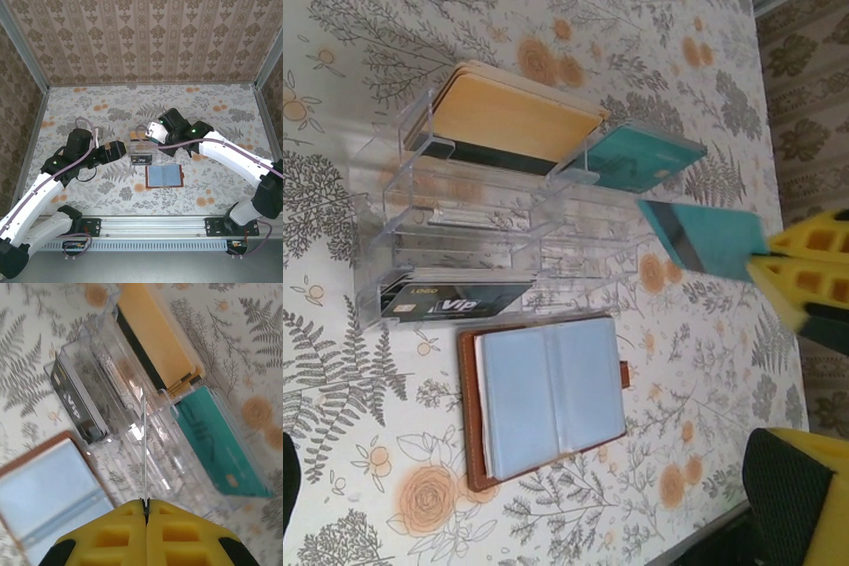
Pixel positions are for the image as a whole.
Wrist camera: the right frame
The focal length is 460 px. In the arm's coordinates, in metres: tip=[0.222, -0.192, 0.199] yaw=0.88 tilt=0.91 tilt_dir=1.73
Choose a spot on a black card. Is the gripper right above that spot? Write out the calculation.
Black card: at (454, 301)
Where the gripper would land: (285, 403)
Error right in the image: about 0.078 m
Error up in the image: about 0.056 m
Image right, in the arm's axes = (cos(yaw), sin(yaw)) = (cos(0.88), sin(0.88)) = (0.637, 0.771)
Image up, in the arm's axes = (-sin(yaw), cos(yaw)) = (-0.771, 0.637)
Move = error right * image right + error up * image up = 0.078 * (0.637, 0.771) + 0.056 * (-0.771, 0.637) = (0.007, 0.096) m
Goal = tip + move = (0.222, -0.192) + (0.007, 0.096) = (0.229, -0.096) m
Distance to move = sqrt(0.007^2 + 0.096^2) = 0.096 m
Lined up (within 0.02 m)? 0.096 >= 0.02, so no
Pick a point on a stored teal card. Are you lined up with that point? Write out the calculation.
Stored teal card: at (642, 159)
Where the gripper would land: (285, 403)
Error right in the image: about 0.169 m
Error up in the image: about 0.142 m
Image right, in the arm's axes = (cos(yaw), sin(yaw)) = (cos(0.88), sin(0.88)) = (0.637, 0.771)
Image up, in the arm's axes = (-sin(yaw), cos(yaw)) = (-0.771, 0.637)
Move = error right * image right + error up * image up = 0.169 * (0.637, 0.771) + 0.142 * (-0.771, 0.637) = (-0.002, 0.221) m
Goal = tip + move = (0.222, -0.192) + (-0.002, 0.221) = (0.220, 0.029) m
Distance to move = sqrt((-0.002)^2 + 0.221^2) = 0.221 m
Lined up (within 0.02 m)? 0.221 >= 0.02, so no
